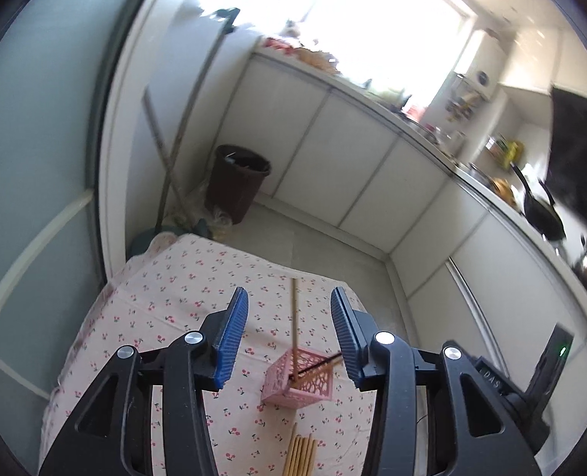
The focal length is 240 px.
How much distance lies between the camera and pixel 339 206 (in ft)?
4.128

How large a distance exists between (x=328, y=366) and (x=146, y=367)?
1.027ft

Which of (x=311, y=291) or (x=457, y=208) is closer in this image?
(x=311, y=291)

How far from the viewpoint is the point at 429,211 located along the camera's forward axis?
119.1cm

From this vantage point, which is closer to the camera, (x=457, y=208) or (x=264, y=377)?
(x=264, y=377)

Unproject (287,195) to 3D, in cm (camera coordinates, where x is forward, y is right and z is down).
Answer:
(124.0, -3.4, -22.8)

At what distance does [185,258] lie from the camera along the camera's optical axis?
1.551 ft

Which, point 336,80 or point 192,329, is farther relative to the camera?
point 336,80

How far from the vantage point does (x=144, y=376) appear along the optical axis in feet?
0.204

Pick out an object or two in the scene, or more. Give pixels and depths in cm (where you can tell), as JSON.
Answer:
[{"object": "dark chopstick", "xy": [317, 365], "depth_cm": 32.6}, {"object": "wooden chopstick", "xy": [294, 315]}, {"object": "pink lattice basket", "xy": [299, 384]}, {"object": "cherry-print tablecloth", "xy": [184, 304], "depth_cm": 39.0}]

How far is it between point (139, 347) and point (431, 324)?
1.069m

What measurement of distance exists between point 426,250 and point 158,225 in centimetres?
122.2

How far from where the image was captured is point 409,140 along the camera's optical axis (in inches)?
39.85

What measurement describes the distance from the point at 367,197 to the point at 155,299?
1115 mm

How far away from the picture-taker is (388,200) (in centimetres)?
121.3

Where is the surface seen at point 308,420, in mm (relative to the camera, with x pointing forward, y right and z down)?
(317, 27, 317)

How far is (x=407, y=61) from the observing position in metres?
1.192

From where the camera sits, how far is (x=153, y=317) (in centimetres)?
33.7
